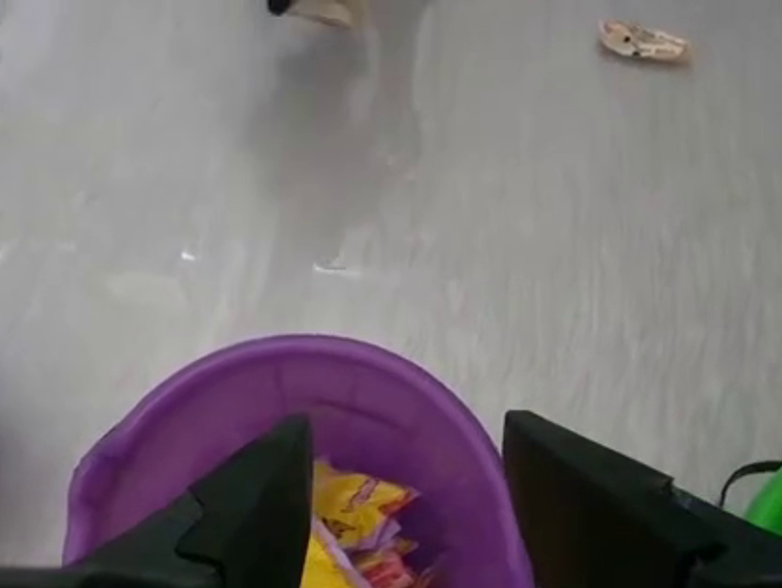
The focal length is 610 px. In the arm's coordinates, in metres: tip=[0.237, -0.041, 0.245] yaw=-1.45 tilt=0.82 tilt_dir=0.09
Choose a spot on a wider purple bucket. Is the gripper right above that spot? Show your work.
Wider purple bucket: at (397, 431)
Spot straight below the gripper: (362, 566)
Error right in the picture ≈ 0.015 m
Error up in the picture ≈ 0.056 m
Picture right, in the arm's axes = (cos(yaw), sin(yaw)) = (cos(-1.45), sin(-1.45)) = (0.121, -0.993)
Picture up, in the arm's axes = (-sin(yaw), cos(yaw)) = (0.993, 0.121)
Move = error right * picture right + error up * picture up = 0.015 * (0.121, -0.993) + 0.056 * (0.993, 0.121) = (0.057, -0.008) m
Target = tip + move = (0.237, -0.041) + (0.057, -0.008) = (0.294, -0.049) m
Distance to move = sqrt(0.057^2 + (-0.008)^2) = 0.058 m
Lined up (within 0.02 m)? 0.058 >= 0.02, so no
